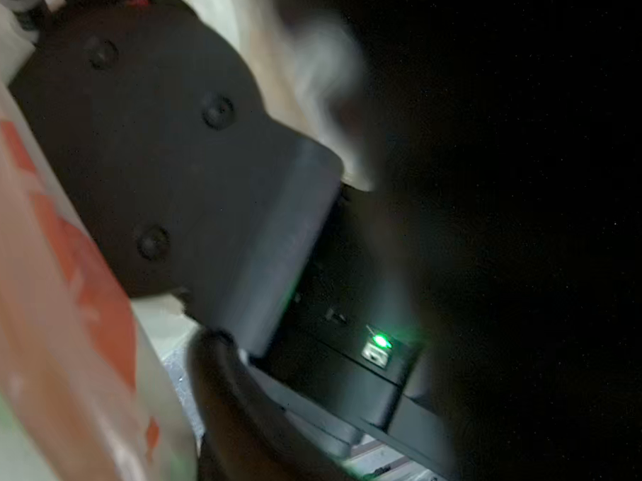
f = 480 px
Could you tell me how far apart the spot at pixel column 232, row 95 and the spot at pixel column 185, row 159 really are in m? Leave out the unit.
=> 0.016
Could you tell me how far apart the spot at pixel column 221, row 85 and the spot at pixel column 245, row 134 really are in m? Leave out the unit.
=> 0.011
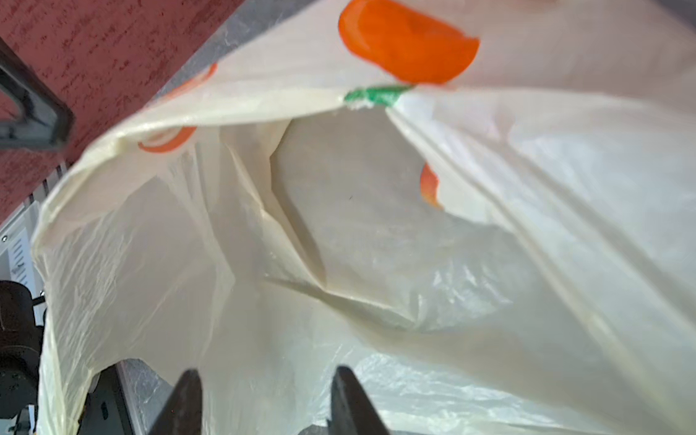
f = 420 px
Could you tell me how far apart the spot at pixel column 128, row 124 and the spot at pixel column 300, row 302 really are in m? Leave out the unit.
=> 0.226
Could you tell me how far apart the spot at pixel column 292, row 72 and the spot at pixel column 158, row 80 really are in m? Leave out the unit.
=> 0.513
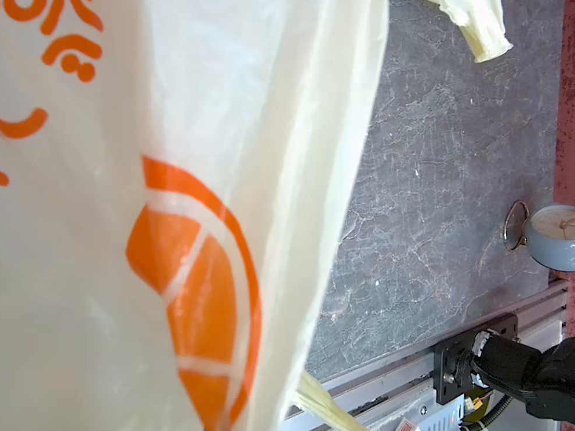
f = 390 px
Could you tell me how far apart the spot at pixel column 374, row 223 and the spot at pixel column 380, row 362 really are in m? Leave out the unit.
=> 0.144
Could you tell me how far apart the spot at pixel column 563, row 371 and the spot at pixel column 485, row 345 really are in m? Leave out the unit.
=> 0.096
